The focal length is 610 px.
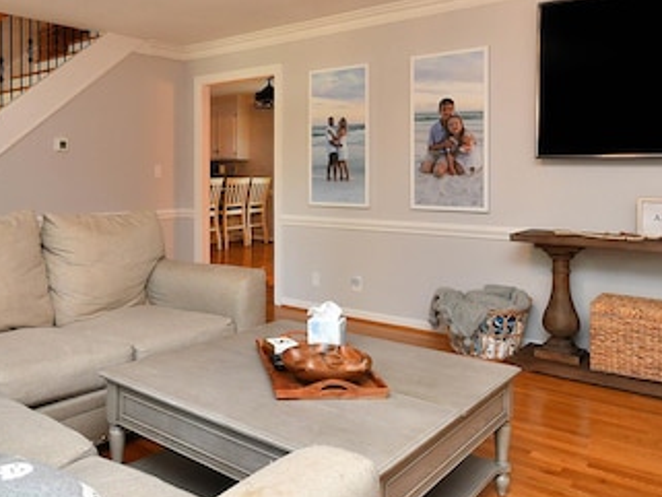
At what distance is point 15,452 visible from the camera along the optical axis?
4.97 ft

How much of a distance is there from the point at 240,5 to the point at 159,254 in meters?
2.06

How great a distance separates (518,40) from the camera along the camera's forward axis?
160 inches

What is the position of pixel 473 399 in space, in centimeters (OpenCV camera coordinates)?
(42, 45, 205)

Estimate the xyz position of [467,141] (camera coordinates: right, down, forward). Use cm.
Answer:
(90, -75, 431)

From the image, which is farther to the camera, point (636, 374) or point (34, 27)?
point (34, 27)

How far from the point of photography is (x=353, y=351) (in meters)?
2.15

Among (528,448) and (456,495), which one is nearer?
(456,495)

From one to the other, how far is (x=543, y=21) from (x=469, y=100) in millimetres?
656

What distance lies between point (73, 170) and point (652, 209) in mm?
4206

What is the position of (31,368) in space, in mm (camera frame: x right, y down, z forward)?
(-1091, 435, 2166)

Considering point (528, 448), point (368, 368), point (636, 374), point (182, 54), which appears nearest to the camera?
point (368, 368)

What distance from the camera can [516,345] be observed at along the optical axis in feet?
13.4

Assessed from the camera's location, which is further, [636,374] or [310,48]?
[310,48]

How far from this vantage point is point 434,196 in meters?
4.50

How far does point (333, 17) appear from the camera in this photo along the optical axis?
15.4 ft

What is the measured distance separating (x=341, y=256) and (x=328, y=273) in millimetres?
186

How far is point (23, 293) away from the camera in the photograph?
2.61 metres

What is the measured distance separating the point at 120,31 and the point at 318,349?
4.04m

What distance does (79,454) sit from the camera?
1568 millimetres

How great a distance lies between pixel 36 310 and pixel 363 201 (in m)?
2.74

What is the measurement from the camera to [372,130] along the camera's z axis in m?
4.71

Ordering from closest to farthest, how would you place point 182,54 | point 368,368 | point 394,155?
point 368,368, point 394,155, point 182,54
